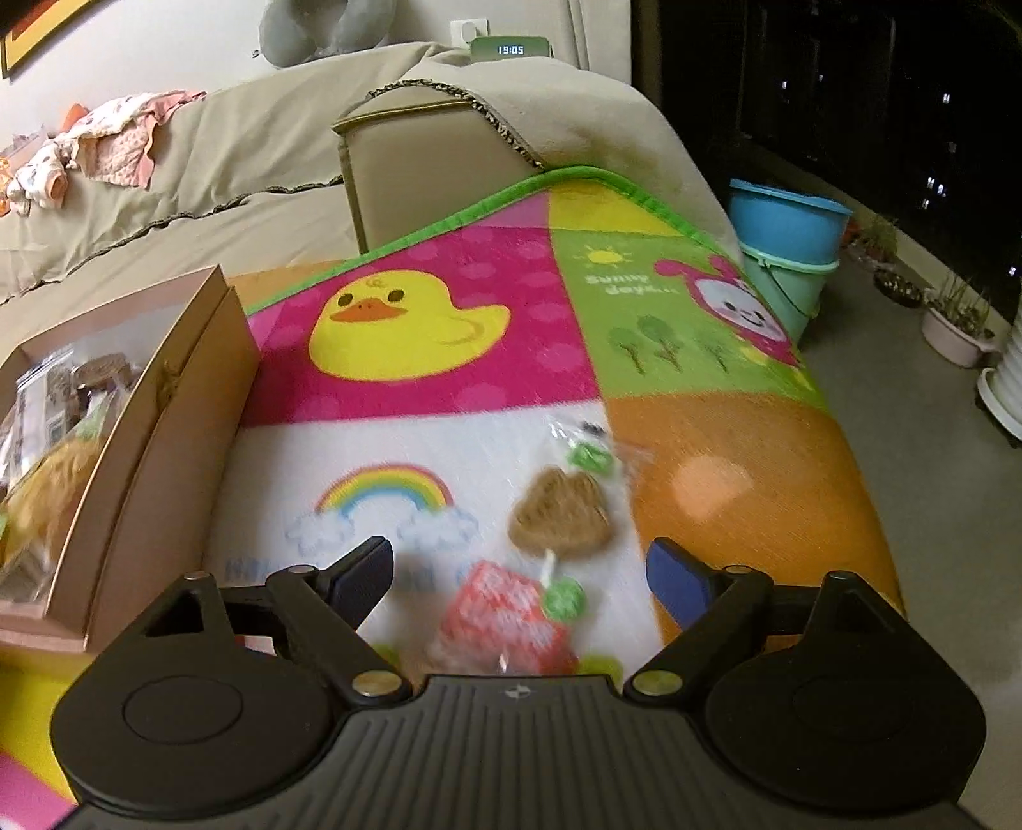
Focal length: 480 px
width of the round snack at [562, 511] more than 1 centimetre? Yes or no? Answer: yes
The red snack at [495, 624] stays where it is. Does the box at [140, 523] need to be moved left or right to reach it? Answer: right
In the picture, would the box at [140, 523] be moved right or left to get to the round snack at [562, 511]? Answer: right
